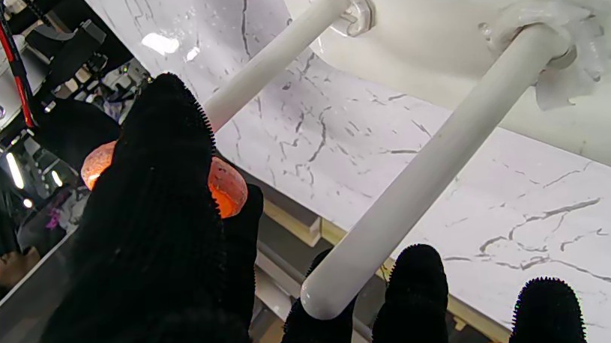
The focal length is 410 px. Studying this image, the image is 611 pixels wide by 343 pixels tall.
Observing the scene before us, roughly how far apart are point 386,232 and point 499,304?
0.347 metres

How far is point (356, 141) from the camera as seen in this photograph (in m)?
0.332

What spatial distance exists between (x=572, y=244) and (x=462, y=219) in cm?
8.2

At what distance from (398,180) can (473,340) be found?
25.41 inches

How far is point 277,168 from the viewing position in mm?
612

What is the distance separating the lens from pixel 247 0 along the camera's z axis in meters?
0.278

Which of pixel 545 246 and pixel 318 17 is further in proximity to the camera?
pixel 545 246

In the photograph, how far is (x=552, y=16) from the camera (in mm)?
97

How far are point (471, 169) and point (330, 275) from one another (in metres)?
0.183

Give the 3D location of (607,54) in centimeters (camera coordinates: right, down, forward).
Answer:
(7.0, -2.7, 9.6)

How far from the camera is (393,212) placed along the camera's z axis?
0.092m

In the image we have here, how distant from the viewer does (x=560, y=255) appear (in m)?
0.245

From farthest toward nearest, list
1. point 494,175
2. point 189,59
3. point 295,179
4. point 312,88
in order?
point 295,179 → point 189,59 → point 312,88 → point 494,175

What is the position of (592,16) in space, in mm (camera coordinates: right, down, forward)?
(64, -35, 91)

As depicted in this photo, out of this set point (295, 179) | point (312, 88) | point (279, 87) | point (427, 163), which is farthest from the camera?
point (295, 179)

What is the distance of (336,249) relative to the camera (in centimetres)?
9.1

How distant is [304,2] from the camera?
0.167 meters

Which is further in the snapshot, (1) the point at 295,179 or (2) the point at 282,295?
(2) the point at 282,295

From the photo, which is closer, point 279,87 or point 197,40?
point 279,87

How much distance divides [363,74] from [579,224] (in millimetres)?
137

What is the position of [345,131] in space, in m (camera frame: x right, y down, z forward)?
(0.032, -0.032, 0.331)

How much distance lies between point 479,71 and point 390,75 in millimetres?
41

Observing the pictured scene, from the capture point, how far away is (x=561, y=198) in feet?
0.671
